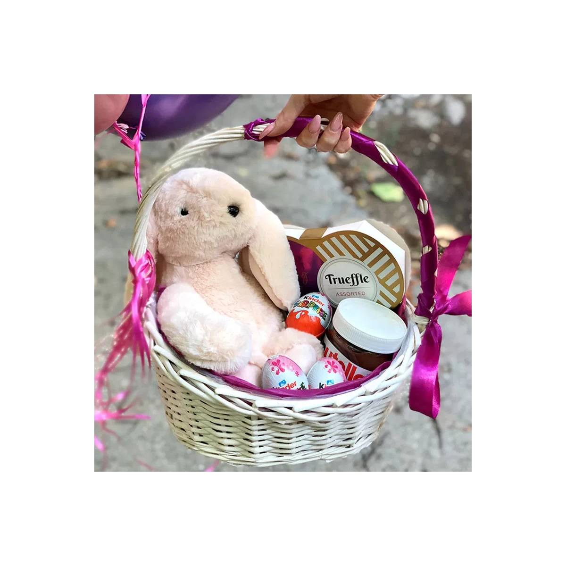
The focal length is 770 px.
[request] How much distance separates the camera from the pink ribbon bow at pixel (434, 332) in mm? Roughly is fine.
[reply] 775
[request] Please tell me the depth of the spot at pixel (174, 262) as seen from the camera. Measure in mm. Roughly is fine.
[reply] 808
[request] Where along the depth axis is the spot at pixel (362, 111), counting from the camera in mm? Roughly is fine.
[reply] 820
[request] Please determine how far apart the white wicker basket at pixel (253, 412) and the gold and white striped box at pixel (359, 261) are. Measure in mm. Roughly is fine.
[reply] 222
[request] At what distance from the camera does the purple balloon at pixel (174, 112) appear in mm? Roughly is fine.
[reply] 803
[request] I want to know how far the white wicker basket at pixel (253, 412) is from the camera. Measure in mm. Roughly is fine.
[reply] 698
